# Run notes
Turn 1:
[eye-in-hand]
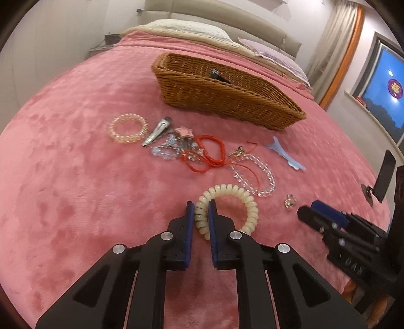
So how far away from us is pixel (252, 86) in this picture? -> 13.8 inches.
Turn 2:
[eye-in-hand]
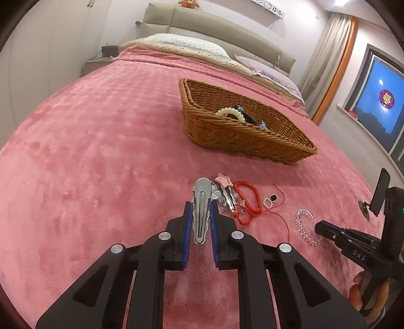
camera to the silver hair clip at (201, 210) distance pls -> 5.0 inches.
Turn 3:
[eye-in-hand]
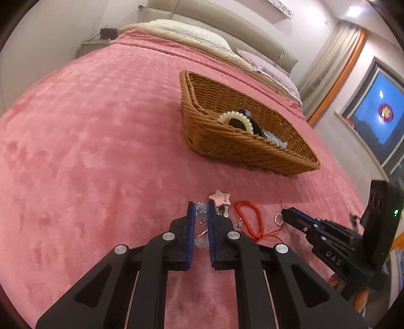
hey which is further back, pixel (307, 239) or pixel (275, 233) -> Pixel (275, 233).
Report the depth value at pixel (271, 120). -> 13.8 inches.
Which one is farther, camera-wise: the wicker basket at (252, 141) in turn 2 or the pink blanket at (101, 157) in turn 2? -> The wicker basket.
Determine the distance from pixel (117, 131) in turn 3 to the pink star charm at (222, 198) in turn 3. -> 5.7 inches.
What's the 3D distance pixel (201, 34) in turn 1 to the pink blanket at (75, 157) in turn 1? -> 46.4 inches.
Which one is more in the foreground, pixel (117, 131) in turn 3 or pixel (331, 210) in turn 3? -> Pixel (117, 131) in turn 3.
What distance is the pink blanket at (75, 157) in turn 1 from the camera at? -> 4.8 inches.
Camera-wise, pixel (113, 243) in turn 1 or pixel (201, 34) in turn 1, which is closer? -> Pixel (113, 243) in turn 1.
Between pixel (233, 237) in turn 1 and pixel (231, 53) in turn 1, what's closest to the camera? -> Pixel (233, 237) in turn 1.
